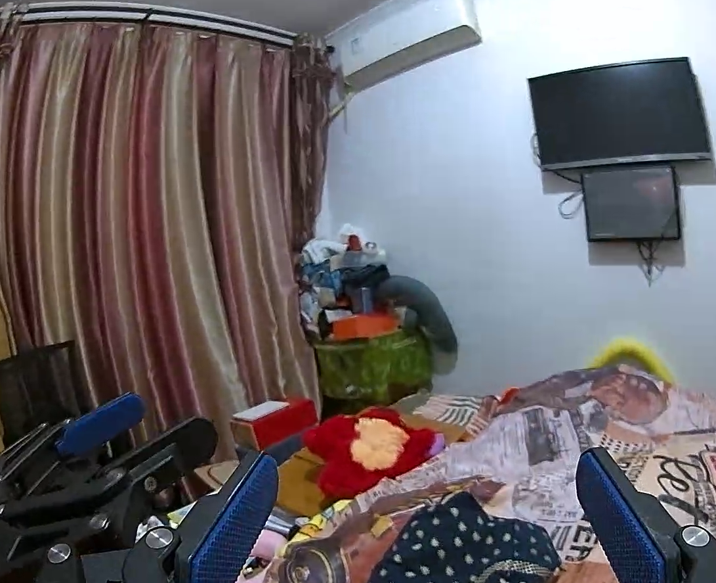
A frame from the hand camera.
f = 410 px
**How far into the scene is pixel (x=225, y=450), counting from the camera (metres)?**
1.63

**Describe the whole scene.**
This is a lived-in bedroom with a bed covered in printed bedding and a red, flower-like plush item lying near its edge. Long curtains hang on the left, an air conditioner is mounted high in the corner, and two dark screens are fixed to the pale wall. Blue-padded gripper fingers show at the bottom, and a pile of assorted belongings fills the corner.

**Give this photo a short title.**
Cluttered bedroom seen past gripper fingers

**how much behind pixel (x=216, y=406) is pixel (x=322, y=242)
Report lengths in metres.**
0.53

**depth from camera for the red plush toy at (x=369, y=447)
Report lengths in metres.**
0.80

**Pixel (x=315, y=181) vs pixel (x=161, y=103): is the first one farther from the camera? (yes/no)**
Yes

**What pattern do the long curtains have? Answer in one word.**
Striped

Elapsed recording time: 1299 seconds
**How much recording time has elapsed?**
The elapsed recording time is 1299 seconds.

